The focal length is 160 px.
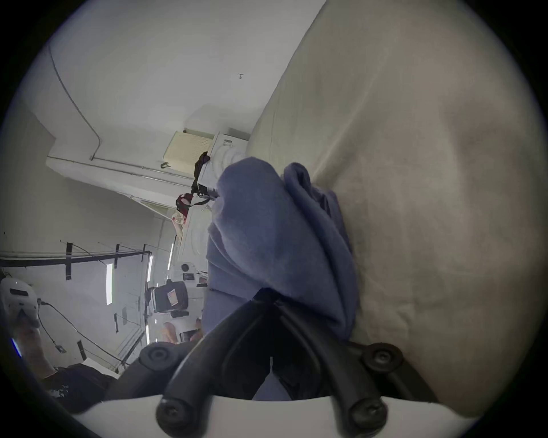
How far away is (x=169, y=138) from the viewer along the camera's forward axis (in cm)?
163.7

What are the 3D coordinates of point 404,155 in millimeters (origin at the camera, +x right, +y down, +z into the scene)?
(67, -33, 62)

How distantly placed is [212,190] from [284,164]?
1175 mm

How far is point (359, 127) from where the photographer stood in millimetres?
93

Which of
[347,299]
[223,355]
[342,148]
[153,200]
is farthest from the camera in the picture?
[153,200]

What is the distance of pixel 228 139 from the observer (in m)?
1.369

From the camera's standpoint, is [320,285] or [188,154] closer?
[320,285]

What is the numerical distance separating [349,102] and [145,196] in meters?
3.074

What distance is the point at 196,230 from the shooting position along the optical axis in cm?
115.4

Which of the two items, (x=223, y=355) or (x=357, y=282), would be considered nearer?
(x=223, y=355)

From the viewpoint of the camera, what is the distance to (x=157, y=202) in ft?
8.165

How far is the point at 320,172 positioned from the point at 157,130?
7.395 ft

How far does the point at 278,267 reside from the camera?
0.082m

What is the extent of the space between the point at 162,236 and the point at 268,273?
16.134ft

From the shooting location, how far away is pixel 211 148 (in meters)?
1.294

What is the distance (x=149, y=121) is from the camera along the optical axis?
1289 millimetres

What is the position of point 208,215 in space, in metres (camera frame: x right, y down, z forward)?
(-0.517, -0.033, 1.208)

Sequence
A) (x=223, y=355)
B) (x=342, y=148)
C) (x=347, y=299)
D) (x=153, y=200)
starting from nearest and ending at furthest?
(x=223, y=355) → (x=347, y=299) → (x=342, y=148) → (x=153, y=200)

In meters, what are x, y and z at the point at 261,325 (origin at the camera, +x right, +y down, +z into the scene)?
(-0.006, 0.054, 0.071)

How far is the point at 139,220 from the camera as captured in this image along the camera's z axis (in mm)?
3558

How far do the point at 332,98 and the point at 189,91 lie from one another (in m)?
1.484

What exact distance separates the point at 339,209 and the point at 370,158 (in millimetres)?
40

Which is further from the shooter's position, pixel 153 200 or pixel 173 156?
pixel 153 200
